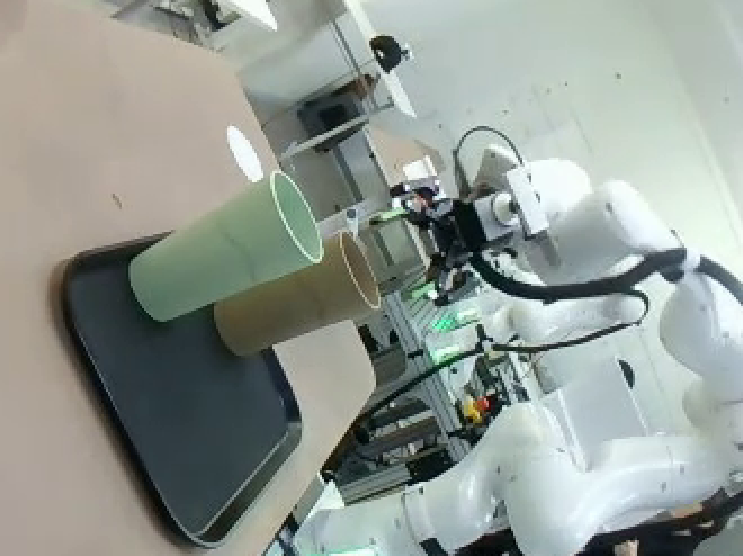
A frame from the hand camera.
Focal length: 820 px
I'd like to know the width of the mint cup at (253, 241).
70 mm

At what distance from the camera does the mint cup at (253, 241) appear?
648 mm

The black tray — depth?
748 mm

what length is the mint cup at (253, 241)
170 mm

